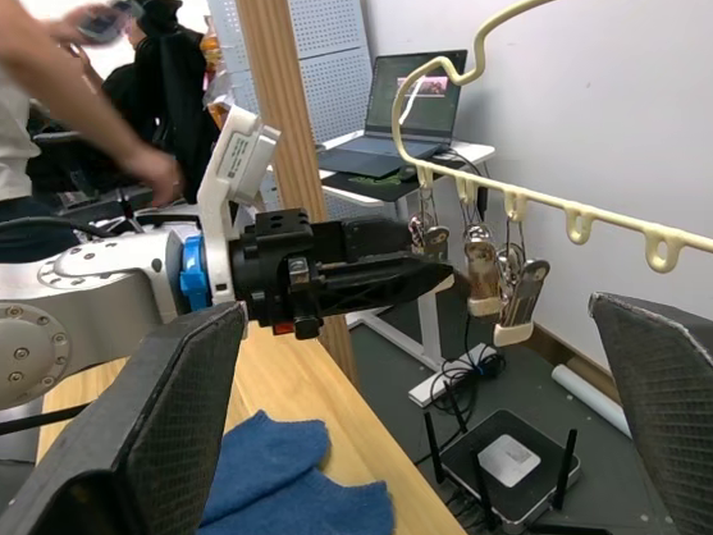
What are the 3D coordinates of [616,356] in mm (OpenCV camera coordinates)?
(52, 18, 97)

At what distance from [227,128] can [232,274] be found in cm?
7.2

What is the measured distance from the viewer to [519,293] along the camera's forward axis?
0.792ft

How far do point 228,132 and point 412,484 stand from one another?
0.289 meters

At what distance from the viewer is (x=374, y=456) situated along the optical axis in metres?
0.413

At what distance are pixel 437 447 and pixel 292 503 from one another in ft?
2.454

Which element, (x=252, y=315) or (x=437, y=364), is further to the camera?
(x=437, y=364)

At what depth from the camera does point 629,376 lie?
9.1 centimetres

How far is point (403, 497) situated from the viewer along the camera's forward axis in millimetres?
374

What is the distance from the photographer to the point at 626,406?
9.4 centimetres

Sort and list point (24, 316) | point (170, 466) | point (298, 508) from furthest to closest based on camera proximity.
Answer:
point (298, 508) → point (24, 316) → point (170, 466)

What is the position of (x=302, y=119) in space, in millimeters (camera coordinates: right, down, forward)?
(-56, -153, 518)

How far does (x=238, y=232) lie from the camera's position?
262 millimetres

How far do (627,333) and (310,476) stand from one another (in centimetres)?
35.7

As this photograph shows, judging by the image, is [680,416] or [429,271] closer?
[680,416]

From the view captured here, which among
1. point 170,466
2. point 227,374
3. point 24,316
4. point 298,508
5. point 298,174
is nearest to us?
point 170,466

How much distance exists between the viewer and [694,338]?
72 mm

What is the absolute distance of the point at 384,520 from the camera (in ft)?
1.174

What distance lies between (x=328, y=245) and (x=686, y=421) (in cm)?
22.3

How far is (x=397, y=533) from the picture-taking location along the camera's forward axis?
351 millimetres

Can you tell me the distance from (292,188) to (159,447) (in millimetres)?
485

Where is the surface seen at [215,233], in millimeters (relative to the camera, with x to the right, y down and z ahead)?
(-70, -17, 251)

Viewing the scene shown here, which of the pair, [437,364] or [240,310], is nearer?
[240,310]
